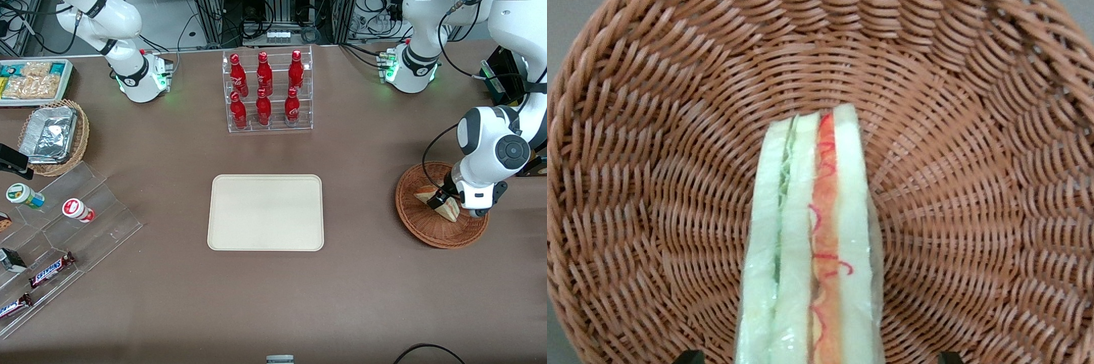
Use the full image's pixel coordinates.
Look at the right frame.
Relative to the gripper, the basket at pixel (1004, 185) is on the right.
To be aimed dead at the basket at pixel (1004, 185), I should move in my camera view up.
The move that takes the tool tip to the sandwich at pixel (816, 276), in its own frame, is 2 mm to the left, 38 mm up and 11 mm back.
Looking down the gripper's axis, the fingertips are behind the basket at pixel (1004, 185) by 61 mm.
